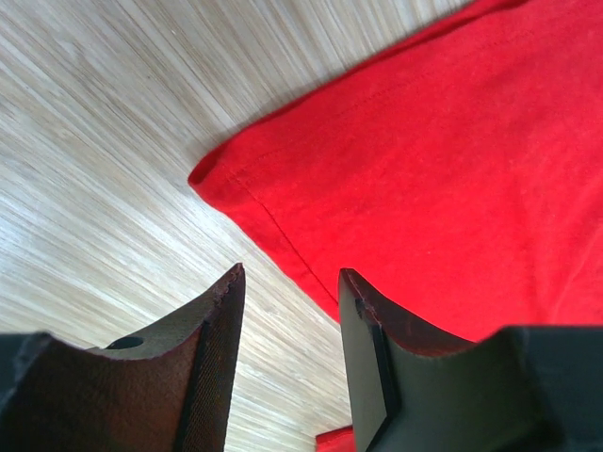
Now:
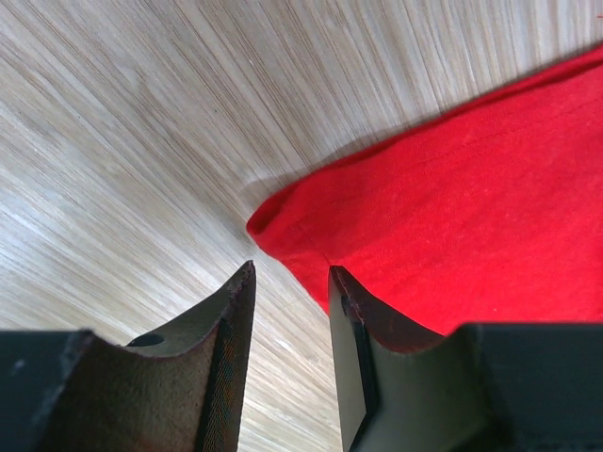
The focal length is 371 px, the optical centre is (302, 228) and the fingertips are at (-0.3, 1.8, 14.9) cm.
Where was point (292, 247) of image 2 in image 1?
[232, 199]
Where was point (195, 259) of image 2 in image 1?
[149, 217]
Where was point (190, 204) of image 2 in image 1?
[137, 165]
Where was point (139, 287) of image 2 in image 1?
[101, 248]
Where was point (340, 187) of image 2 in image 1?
[268, 141]
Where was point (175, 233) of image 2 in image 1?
[127, 192]
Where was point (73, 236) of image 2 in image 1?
[35, 201]
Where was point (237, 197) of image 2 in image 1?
[179, 155]
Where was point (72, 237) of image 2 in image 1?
[33, 202]
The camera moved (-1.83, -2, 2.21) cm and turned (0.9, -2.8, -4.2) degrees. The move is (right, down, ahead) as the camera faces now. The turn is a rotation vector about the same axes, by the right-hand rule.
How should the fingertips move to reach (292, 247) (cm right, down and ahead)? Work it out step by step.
In image 1: (232, 199)
Lens distortion: small
Without the rotation = (232, 199) rotated by (-0.9, 2.8, 4.2) degrees = (253, 201)
Disparity in y = 201 - 247 = -46 px
Pixels from centre = 201 - 228 = -27 px
Depth = (focal length * move down - pixels from centre * move ahead) / disparity = (371 * (-2) - (-27) * 2.21) / (-46) = (-742 - (-59.67)) / (-46) = -682.33 / (-46) = 14.8 cm
Right of the camera = (x - centre x) * depth / focal length = (292 - 302) * 14.8 / 371 = -0.4 cm
Down from the camera = (y - centre y) * depth / focal length = (247 - 228) * 14.8 / 371 = 0.8 cm
From the fingertips = (right, down, depth) - fingertips = (-0.4, 0.8, 14.8) - (-0.3, 1.8, 14.9) = (-0.1, -1.0, -0.1) cm
Between the fingers? maybe
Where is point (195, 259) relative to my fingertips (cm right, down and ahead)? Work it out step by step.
In image 1: (149, 217)
Lens distortion: small
Without the rotation = (149, 217) rotated by (-0.9, 2.8, 4.2) degrees = (171, 213)
Disparity in y = 213 - 259 = -46 px
Pixels from centre = 213 - 228 = -15 px
Depth = (focal length * move down - pixels from centre * move ahead) / disparity = (371 * (-2) - (-15) * 2.21) / (-46) = (-742 - (-33.15)) / (-46) = -708.85 / (-46) = 15.4 cm
Right of the camera = (x - centre x) * depth / focal length = (195 - 302) * 15.4 / 371 = -4.4 cm
Down from the camera = (y - centre y) * depth / focal length = (259 - 228) * 15.4 / 371 = 1.3 cm
From the fingertips = (right, down, depth) - fingertips = (-4.4, 1.3, 15.4) - (-0.3, 1.8, 14.9) = (-4.1, -0.5, 0.5) cm
Between the fingers? maybe
